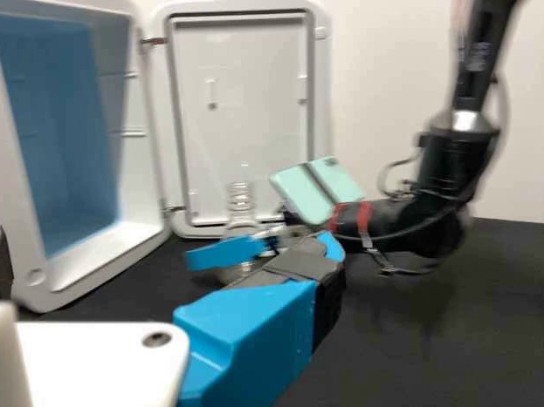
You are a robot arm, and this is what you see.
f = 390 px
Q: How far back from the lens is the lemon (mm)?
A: not in the image
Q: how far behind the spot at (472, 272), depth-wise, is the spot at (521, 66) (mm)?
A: 93 millimetres
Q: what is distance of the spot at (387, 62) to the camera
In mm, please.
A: 679 millimetres
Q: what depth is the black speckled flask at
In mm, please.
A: not visible
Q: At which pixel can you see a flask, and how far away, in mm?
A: (243, 207), 485 millimetres
